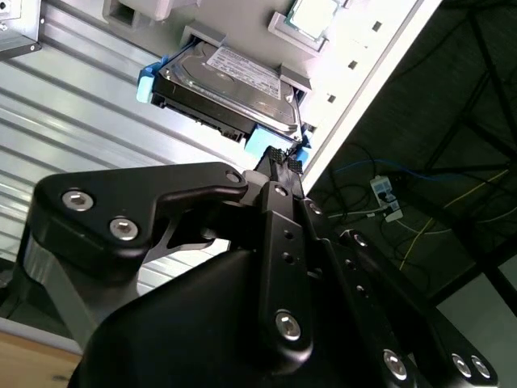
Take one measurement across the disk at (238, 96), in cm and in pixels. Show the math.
Actual size ≈ 9.6 cm
Edge pixels: (167, 64), (300, 125)
Apparent size = sqrt((300 - 167)^2 + (125 - 64)^2) = 146 px
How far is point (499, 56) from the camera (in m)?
1.051
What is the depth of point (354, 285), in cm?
8.5
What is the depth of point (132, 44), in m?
0.329
